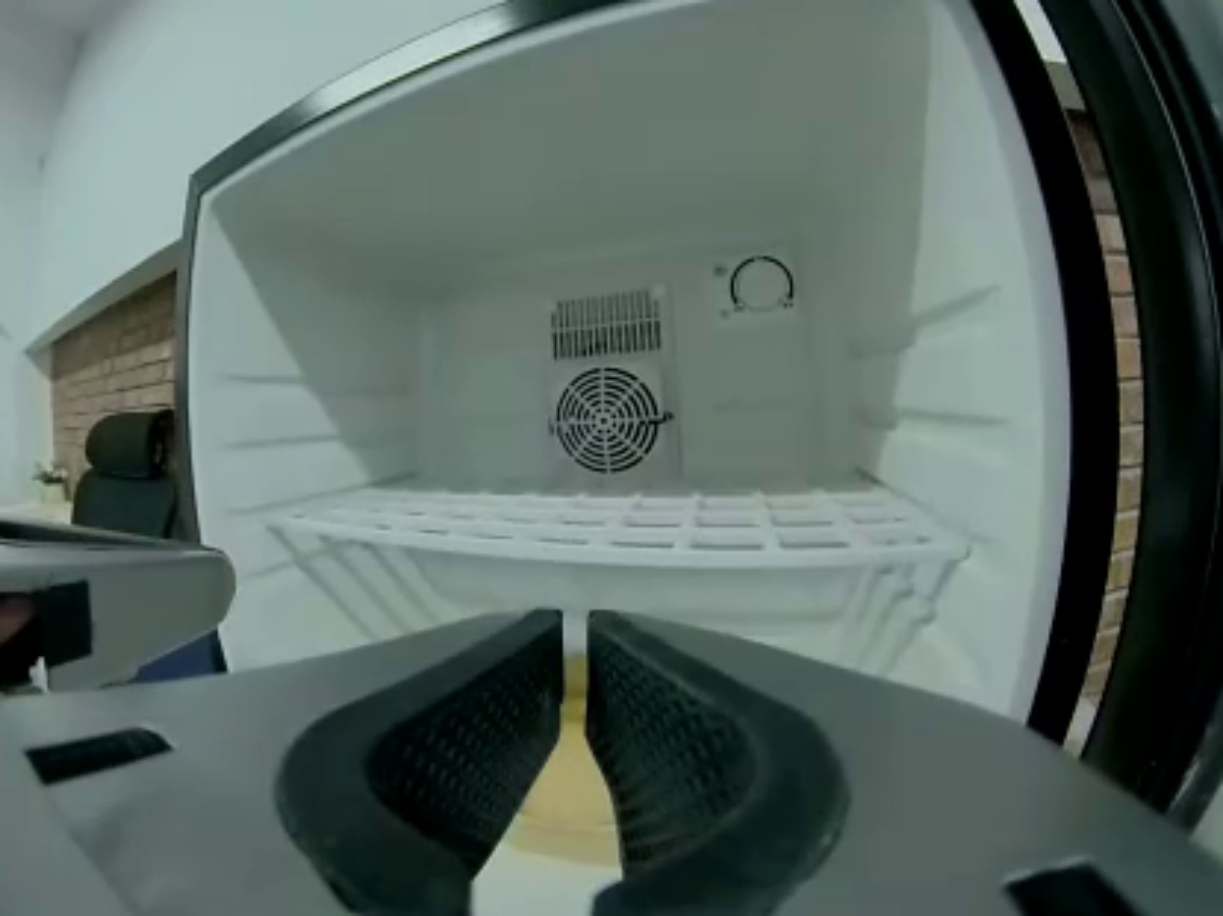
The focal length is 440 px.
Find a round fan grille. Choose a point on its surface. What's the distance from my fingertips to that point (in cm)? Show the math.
Where the fingertips would meet: pixel (546, 608), depth ≈ 10.7 cm
Round fan grille: pixel (608, 416), depth ≈ 34.3 cm
Forward = object depth − fingertip depth = 34.3 − 10.7 = 23.6 cm
Right of the fingertips ≈ 3.3 cm
Down from the fingertips ≈ -4.0 cm
Distance = √(forward² + right² + down²) = √(23.6² + 3.3² + (-4.0)²) = 24.2 cm
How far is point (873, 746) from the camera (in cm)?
4.7
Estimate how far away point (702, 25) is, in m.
0.129
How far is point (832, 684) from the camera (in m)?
0.065
